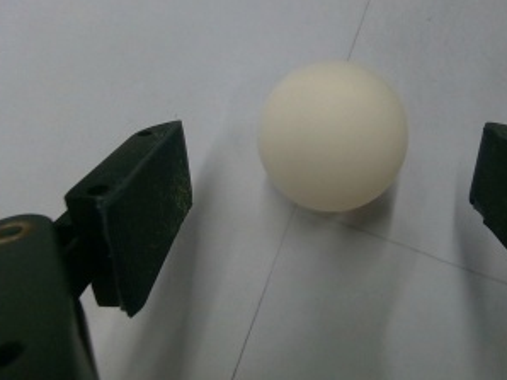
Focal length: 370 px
Do you know how wide the ball seen at column 334, row 125 is?
A: 3.6 centimeters B: 5.1 centimeters C: 7.2 centimeters D: 10.1 centimeters
-> A: 3.6 centimeters
